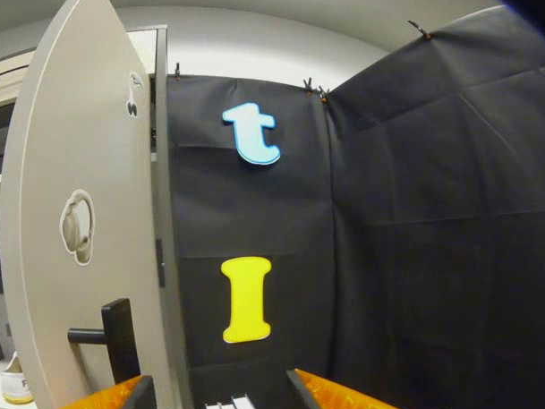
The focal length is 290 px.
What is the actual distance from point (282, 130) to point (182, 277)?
0.731 meters

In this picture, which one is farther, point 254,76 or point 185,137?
point 254,76

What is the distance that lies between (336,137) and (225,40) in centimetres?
75.7

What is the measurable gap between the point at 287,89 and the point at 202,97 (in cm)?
39.3

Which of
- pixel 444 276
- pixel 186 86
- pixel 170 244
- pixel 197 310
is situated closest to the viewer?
pixel 170 244

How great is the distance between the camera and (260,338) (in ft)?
2.895

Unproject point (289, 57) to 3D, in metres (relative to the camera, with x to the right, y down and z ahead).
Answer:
(0.129, -0.853, 1.304)

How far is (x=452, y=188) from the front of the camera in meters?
0.674

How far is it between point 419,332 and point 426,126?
2.180 ft

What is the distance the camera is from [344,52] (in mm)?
1479

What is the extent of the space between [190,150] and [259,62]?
2.196ft

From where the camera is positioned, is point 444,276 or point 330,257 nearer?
point 444,276

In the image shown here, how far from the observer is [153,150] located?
0.379 meters

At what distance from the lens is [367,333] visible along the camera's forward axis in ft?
2.805

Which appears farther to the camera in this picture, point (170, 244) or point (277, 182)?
point (277, 182)

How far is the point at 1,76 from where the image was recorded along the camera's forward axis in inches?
11.89

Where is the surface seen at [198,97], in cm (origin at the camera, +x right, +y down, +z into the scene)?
(-26.0, -48.0, 102.0)

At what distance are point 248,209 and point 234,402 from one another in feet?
2.207

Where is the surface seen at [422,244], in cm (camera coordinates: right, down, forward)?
(44.0, 10.9, 74.6)

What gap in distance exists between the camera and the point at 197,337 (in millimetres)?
805

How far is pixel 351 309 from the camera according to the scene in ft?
3.077

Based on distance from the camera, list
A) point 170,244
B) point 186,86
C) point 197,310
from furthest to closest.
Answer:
1. point 186,86
2. point 197,310
3. point 170,244

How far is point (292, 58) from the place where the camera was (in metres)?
1.308
